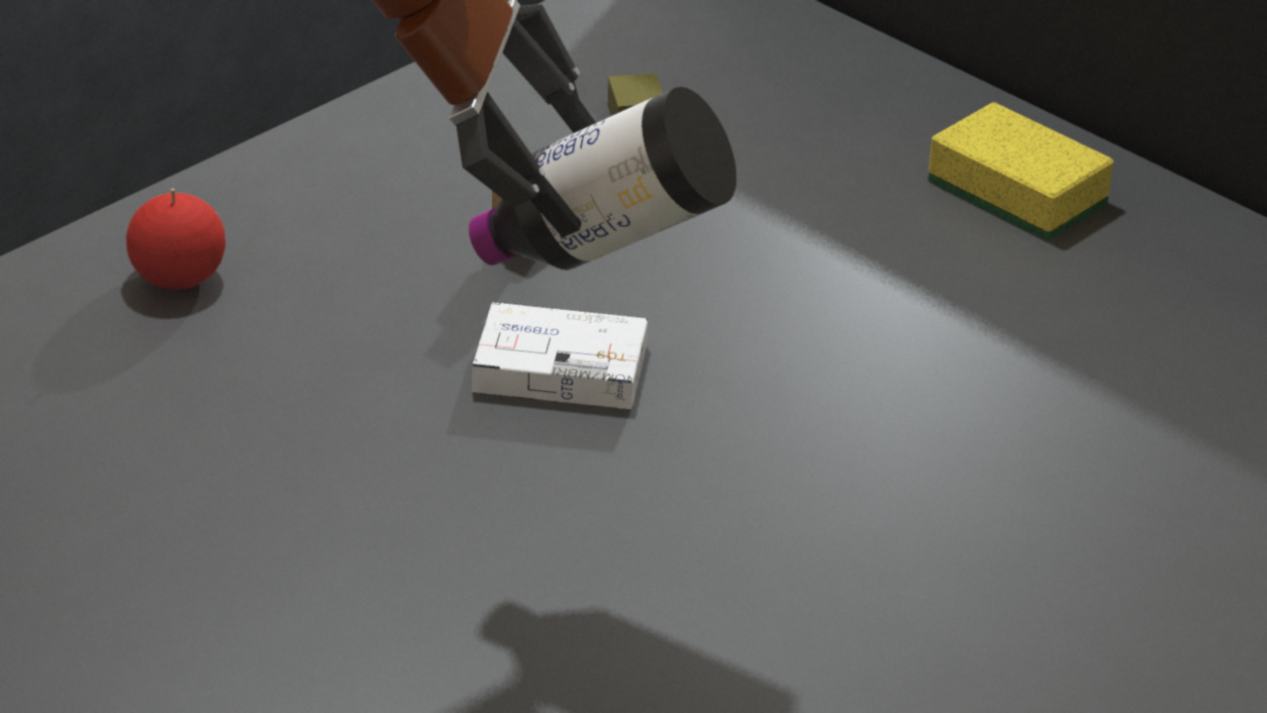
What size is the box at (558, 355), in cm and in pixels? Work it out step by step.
Actual size ~ 10.4 cm
Edges: (478, 347), (642, 364)
Size in pixels = sqrt((642 - 478)**2 + (364 - 347)**2) = 165 px
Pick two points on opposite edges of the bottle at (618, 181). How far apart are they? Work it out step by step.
Actual size ~ 15.8 cm
Edges: (473, 246), (726, 134)
Size in pixels = sqrt((726 - 473)**2 + (246 - 134)**2) = 277 px
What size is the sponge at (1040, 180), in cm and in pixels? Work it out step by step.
Actual size ~ 12.1 cm
Edges: (941, 132), (1098, 208)
Size in pixels = sqrt((1098 - 941)**2 + (208 - 132)**2) = 174 px
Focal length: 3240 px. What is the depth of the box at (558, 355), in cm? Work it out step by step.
Distance from the camera = focal length * actual size / size in pixels = 3240 * 10.4 / 165 = 204.2 cm
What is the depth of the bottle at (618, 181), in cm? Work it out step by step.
Distance from the camera = focal length * actual size / size in pixels = 3240 * 15.8 / 277 = 184.8 cm
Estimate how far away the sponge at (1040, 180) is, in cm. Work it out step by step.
Distance from the camera = focal length * actual size / size in pixels = 3240 * 12.1 / 174 = 225.3 cm
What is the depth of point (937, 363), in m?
2.088
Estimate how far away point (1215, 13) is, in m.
2.222
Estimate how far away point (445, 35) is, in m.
1.712
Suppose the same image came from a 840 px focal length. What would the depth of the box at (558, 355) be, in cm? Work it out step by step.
Distance from the camera = focal length * actual size / size in pixels = 840 * 10.4 / 165 = 52.9 cm
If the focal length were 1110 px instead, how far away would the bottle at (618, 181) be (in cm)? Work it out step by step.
Distance from the camera = focal length * actual size / size in pixels = 1110 * 15.8 / 277 = 63.3 cm
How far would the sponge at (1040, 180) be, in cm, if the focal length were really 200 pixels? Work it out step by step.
Distance from the camera = focal length * actual size / size in pixels = 200 * 12.1 / 174 = 13.9 cm
